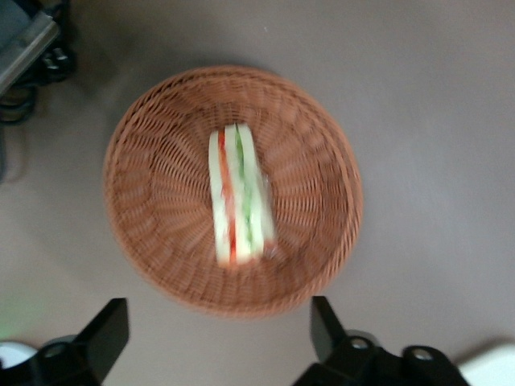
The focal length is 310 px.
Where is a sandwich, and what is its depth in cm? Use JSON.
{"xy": [238, 198], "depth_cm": 32.0}
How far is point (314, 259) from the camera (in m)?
0.38
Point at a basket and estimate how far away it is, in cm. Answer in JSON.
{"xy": [144, 161], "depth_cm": 37.4}
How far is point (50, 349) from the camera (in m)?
0.10
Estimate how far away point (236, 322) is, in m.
0.45
